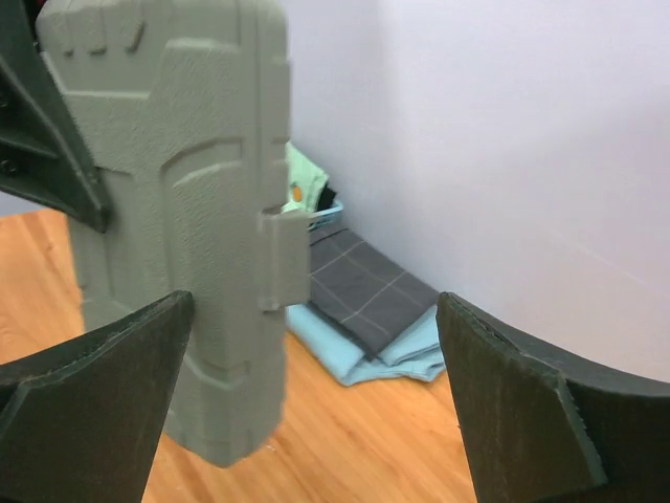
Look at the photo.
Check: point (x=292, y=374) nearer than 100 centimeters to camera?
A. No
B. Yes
B.

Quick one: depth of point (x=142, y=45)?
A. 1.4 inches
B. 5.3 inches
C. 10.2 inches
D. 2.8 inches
B.

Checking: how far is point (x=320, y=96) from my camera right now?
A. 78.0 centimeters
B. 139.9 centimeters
A.

